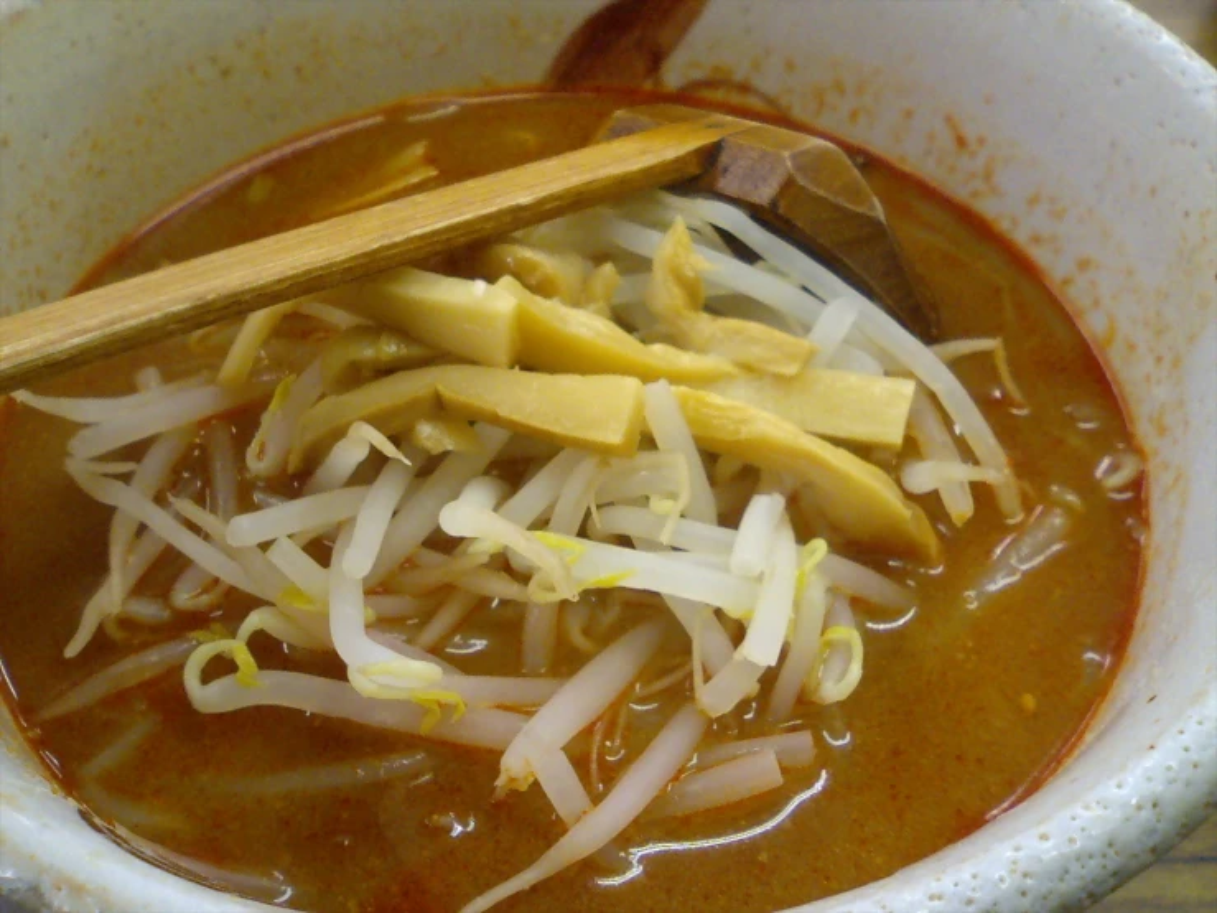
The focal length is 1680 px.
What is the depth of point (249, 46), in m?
0.315
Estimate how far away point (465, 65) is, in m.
0.333
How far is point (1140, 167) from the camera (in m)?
0.291
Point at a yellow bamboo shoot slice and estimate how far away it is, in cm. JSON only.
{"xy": [483, 401], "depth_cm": 25.8}
